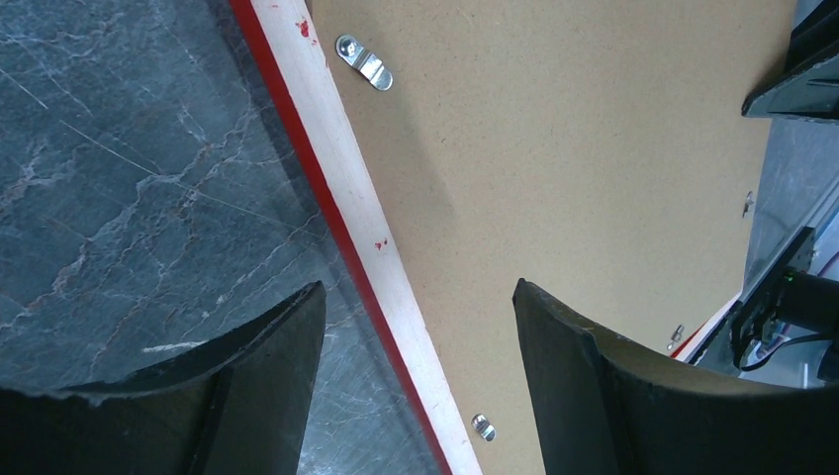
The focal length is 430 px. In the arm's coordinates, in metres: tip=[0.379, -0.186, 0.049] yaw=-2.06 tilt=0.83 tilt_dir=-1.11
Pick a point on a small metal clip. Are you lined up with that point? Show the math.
Small metal clip: pixel (356, 54)
Going straight down, the gripper lands at: (383, 271)
Offset right in the image: about -0.011 m
Offset up in the image: about 0.079 m
Image right, in the arm's axes = (cos(yaw), sin(yaw)) = (cos(-2.06), sin(-2.06)) = (-0.470, -0.883)
Image up, in the arm's axes = (-sin(yaw), cos(yaw)) = (0.883, -0.470)
Move = offset right * image right + offset up * image up = -0.011 * (-0.470, -0.883) + 0.079 * (0.883, -0.470) = (0.075, -0.027) m
Goal = tip + move = (0.379, -0.186) + (0.075, -0.027) = (0.454, -0.213) m
Length of the move = sqrt(0.075^2 + (-0.027)^2) = 0.080 m
Lined up (within 0.02 m)? 0.080 >= 0.02, so no
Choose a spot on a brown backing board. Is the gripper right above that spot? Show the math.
Brown backing board: pixel (563, 148)
Going straight down, the gripper lands at: (383, 271)
Offset right in the image: about 0.100 m
Offset up in the image: about 0.046 m
Image right, in the arm's axes = (cos(yaw), sin(yaw)) = (cos(-2.06), sin(-2.06)) = (-0.470, -0.883)
Image up, in the arm's axes = (-sin(yaw), cos(yaw)) = (0.883, -0.470)
Move = offset right * image right + offset up * image up = 0.100 * (-0.470, -0.883) + 0.046 * (0.883, -0.470) = (-0.006, -0.110) m
Goal = tip + move = (0.379, -0.186) + (-0.006, -0.110) = (0.373, -0.296) m
Length of the move = sqrt((-0.006)^2 + (-0.110)^2) = 0.110 m
Lined up (within 0.02 m)? 0.110 >= 0.02, so no
